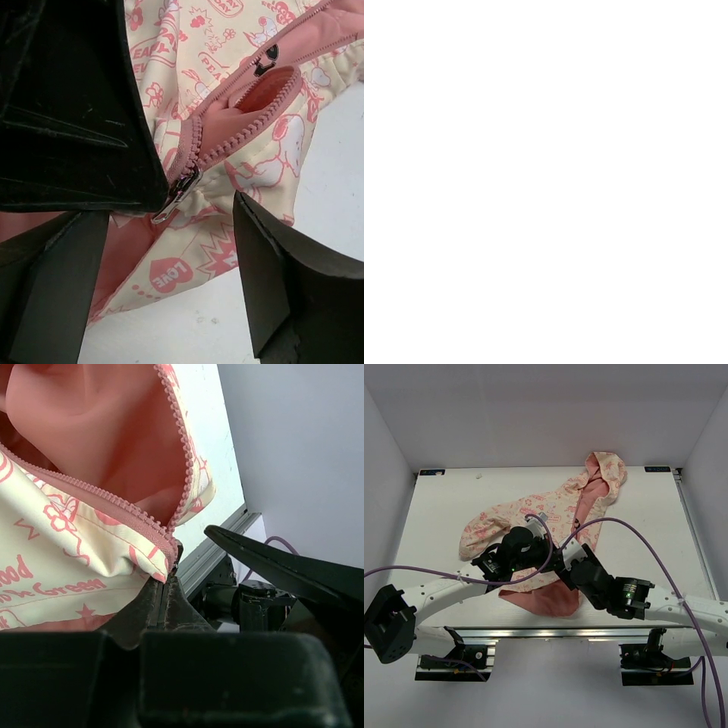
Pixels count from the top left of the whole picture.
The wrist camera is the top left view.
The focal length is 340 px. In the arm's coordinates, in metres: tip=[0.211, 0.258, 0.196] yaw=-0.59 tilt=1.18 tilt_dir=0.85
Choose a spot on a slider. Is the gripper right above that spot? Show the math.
Slider: pixel (174, 195)
Going straight down, the gripper lands at: (170, 200)
Error right in the image: about 0.001 m
Error up in the image: about 0.002 m
Image right, in the arm's axes = (cos(yaw), sin(yaw)) = (cos(-0.59), sin(-0.59)) = (0.831, -0.556)
Image up, in the arm's axes = (-sin(yaw), cos(yaw)) = (0.556, 0.831)
Move = error right * image right + error up * image up = 0.001 * (0.831, -0.556) + 0.002 * (0.556, 0.831) = (0.002, 0.001) m
New position = tip + move = (0.211, 0.258) + (0.002, 0.001) = (0.213, 0.259) m
Distance to move = sqrt(0.002^2 + 0.001^2) = 0.002 m
Lined up (within 0.02 m)? 0.002 < 0.02, so yes
